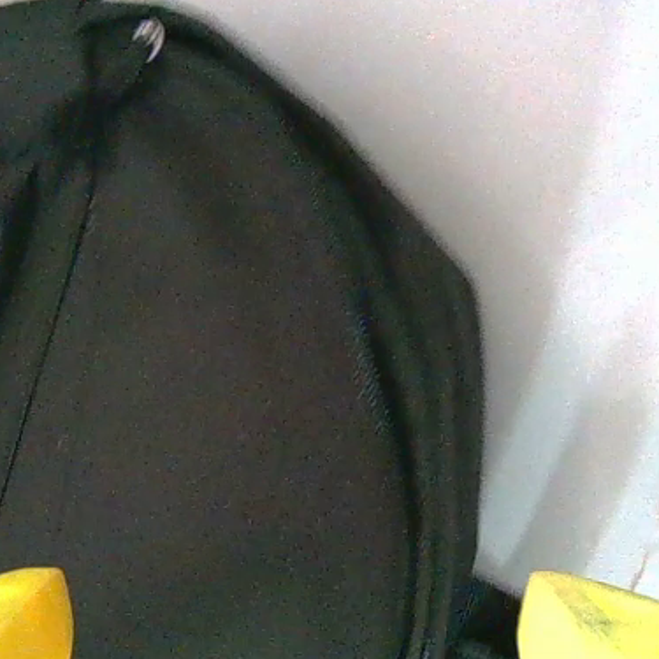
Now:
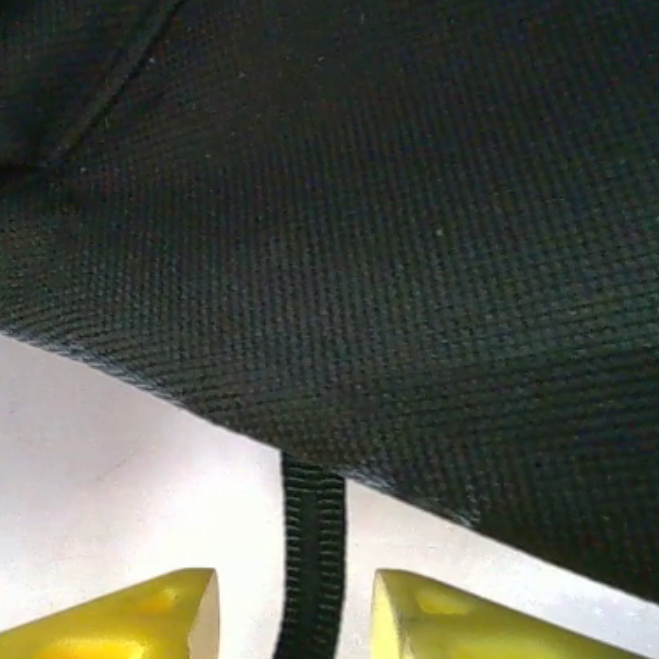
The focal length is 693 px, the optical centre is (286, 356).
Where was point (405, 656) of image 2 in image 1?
on the gripper
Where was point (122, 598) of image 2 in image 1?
on the gripper
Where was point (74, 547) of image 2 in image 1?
out of view
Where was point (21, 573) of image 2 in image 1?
out of view
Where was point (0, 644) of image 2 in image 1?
on the gripper
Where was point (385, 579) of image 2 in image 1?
on the gripper
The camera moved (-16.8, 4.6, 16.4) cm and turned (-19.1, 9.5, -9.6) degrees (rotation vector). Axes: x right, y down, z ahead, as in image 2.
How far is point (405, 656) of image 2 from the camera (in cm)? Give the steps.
Match in image 1: it moves with the camera, so can't triangulate
Estimated depth ≈ 7.1 cm
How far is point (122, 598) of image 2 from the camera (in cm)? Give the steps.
Match in image 1: it moves with the camera, so can't triangulate
Estimated depth ≈ 8.2 cm
